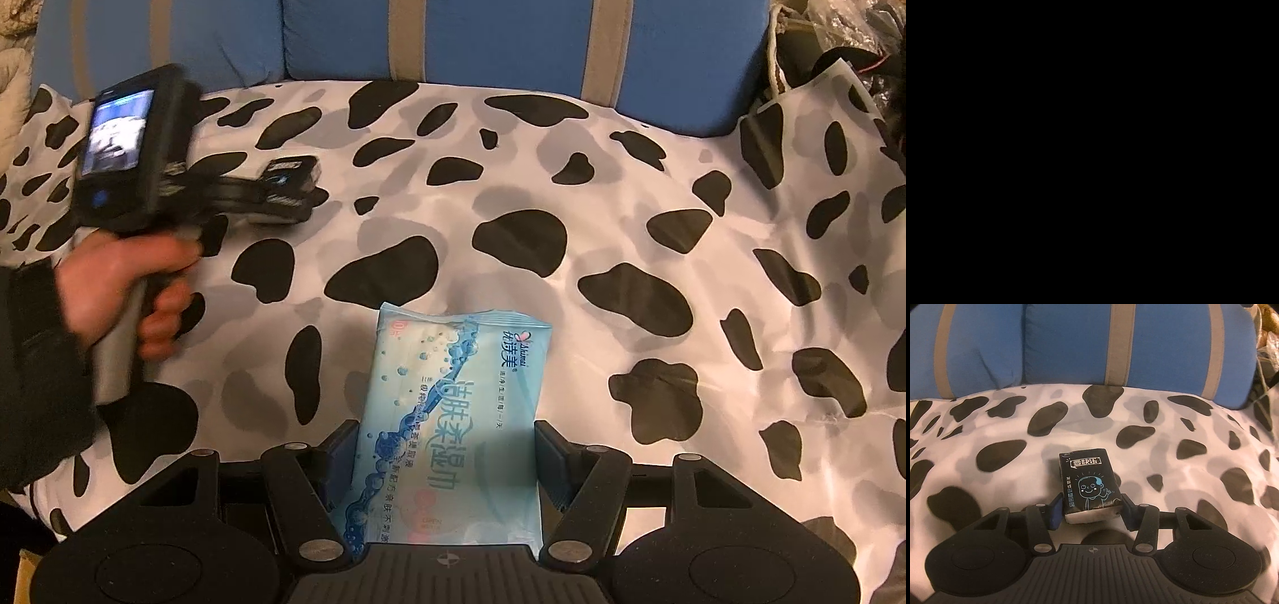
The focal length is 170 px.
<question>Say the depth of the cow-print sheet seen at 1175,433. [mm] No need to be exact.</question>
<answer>Roughly 242mm.</answer>
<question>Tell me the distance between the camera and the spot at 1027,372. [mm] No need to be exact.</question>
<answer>Roughly 308mm.</answer>
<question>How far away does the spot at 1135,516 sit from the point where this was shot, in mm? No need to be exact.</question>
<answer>Roughly 107mm.</answer>
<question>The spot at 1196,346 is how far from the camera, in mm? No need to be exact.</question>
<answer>Roughly 248mm.</answer>
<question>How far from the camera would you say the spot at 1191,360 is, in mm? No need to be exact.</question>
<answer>Roughly 267mm.</answer>
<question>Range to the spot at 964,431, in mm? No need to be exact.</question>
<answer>Roughly 200mm.</answer>
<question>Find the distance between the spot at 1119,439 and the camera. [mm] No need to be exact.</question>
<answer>Roughly 239mm.</answer>
